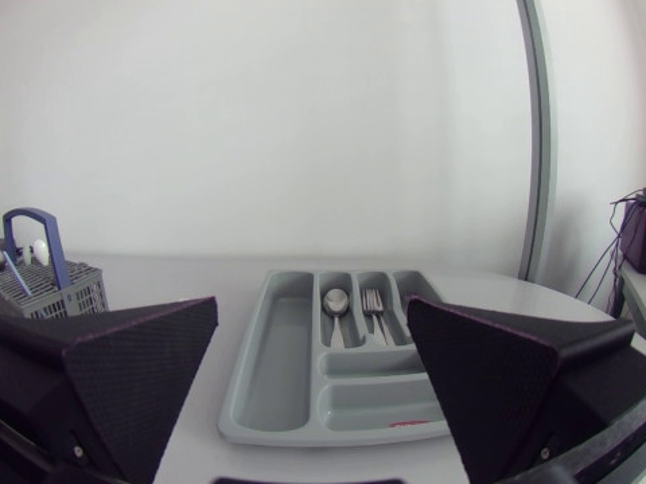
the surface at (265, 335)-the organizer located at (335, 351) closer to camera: organizer located at (335, 351)
